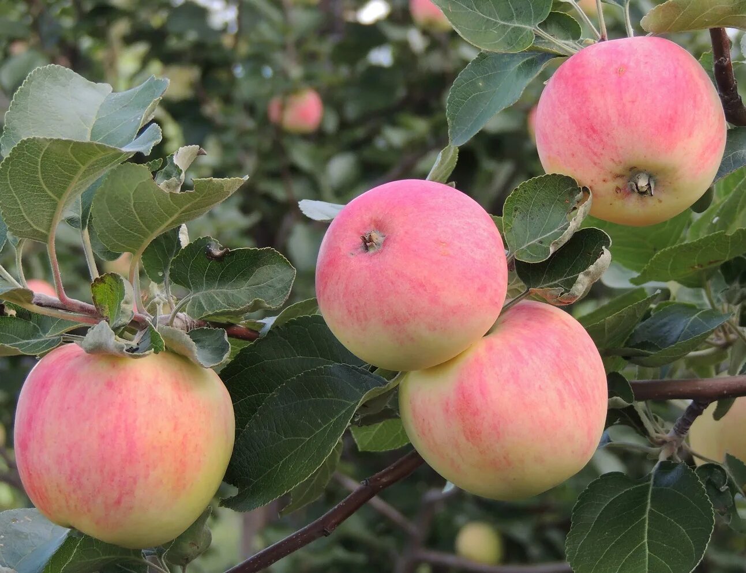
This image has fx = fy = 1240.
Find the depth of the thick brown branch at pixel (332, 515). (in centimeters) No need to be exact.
49

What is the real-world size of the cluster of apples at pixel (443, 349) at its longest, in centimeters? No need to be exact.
12

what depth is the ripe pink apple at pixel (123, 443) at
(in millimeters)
418

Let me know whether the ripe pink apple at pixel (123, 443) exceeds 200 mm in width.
No

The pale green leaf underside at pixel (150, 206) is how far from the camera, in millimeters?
443

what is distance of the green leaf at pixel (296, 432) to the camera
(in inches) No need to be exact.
18

